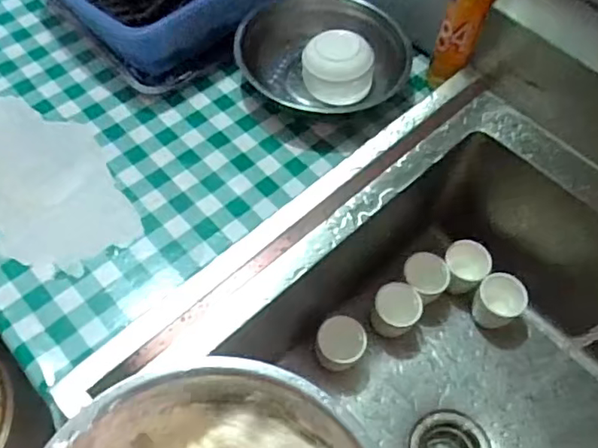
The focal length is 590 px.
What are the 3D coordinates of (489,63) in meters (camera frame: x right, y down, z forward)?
(0.261, -0.220, 0.810)

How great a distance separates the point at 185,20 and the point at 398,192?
39.0 centimetres

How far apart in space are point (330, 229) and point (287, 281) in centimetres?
8.3

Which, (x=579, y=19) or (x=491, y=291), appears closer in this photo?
(x=579, y=19)

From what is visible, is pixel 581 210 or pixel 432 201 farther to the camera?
pixel 432 201

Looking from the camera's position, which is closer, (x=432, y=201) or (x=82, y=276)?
(x=82, y=276)

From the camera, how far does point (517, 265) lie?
918 millimetres

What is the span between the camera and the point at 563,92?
0.758 metres

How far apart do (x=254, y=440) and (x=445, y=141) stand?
18.17 inches

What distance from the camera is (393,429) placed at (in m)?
0.820

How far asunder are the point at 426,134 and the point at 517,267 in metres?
0.294

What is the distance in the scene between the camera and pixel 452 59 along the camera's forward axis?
82.6 cm

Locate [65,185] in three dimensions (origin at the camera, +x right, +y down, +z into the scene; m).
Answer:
(-0.297, -0.049, 0.736)

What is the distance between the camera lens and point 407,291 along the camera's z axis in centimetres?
84.4

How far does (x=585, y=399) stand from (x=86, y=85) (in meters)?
0.856

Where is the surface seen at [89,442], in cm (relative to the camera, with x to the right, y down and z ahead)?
(-16.4, 17.1, 45.5)

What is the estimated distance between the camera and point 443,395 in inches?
33.65

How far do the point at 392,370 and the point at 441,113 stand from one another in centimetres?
37.4

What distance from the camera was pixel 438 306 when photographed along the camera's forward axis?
0.913 metres

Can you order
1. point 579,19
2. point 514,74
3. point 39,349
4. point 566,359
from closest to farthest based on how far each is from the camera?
point 39,349, point 579,19, point 514,74, point 566,359

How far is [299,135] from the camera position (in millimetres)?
822

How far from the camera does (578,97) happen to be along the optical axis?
0.746 metres

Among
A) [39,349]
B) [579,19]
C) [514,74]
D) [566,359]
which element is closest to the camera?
[39,349]
